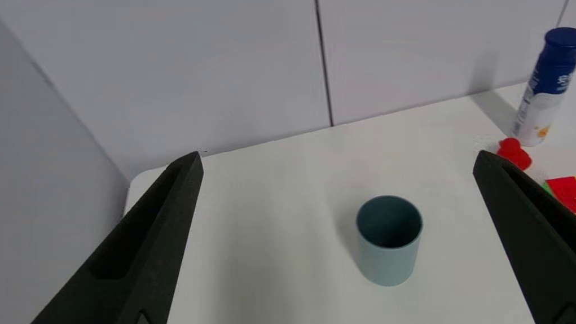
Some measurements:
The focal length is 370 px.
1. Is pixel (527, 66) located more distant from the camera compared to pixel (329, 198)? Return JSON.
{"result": true}
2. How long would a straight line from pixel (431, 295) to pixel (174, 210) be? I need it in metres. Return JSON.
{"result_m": 0.410}
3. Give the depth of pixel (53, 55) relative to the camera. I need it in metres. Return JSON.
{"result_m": 0.523}
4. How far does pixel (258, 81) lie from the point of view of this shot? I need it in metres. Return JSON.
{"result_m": 0.587}
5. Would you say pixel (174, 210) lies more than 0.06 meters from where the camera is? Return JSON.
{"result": true}
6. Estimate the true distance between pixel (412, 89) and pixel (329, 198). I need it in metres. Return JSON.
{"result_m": 0.257}
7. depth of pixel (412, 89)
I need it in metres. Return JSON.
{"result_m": 0.638}
